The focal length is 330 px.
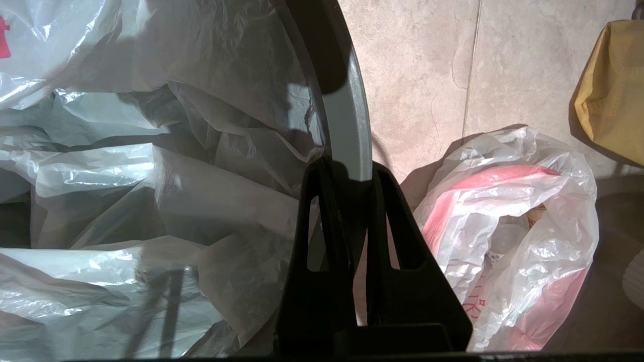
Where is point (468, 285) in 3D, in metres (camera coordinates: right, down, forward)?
(0.165, 0.121, 0.368)

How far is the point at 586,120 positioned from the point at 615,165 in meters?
0.14

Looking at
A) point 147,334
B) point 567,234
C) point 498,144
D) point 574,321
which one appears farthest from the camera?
point 574,321

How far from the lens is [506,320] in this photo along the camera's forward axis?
0.33m

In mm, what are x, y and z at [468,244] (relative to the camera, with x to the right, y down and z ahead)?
(172, 77, 385)

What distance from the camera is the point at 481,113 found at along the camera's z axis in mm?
421

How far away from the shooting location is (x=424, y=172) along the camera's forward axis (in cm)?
43.4

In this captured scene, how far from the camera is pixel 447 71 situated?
389 mm

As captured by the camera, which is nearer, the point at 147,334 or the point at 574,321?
the point at 147,334

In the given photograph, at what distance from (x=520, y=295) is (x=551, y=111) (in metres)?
0.26

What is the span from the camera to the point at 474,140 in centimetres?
41.9

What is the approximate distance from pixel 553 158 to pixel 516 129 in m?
0.06

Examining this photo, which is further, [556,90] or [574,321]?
[574,321]

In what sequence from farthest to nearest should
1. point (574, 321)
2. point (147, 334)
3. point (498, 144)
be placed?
point (574, 321) > point (498, 144) > point (147, 334)

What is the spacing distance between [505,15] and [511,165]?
175 mm

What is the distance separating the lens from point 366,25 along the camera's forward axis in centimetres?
34.9

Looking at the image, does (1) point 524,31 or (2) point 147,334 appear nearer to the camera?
(2) point 147,334

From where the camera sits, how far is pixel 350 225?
0.11 meters

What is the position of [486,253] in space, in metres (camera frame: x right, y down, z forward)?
(0.192, 0.088, 0.381)

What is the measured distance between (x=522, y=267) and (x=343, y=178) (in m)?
0.33

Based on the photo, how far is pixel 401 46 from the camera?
36.6 centimetres

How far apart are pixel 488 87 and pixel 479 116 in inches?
1.49

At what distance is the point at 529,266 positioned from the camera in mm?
338
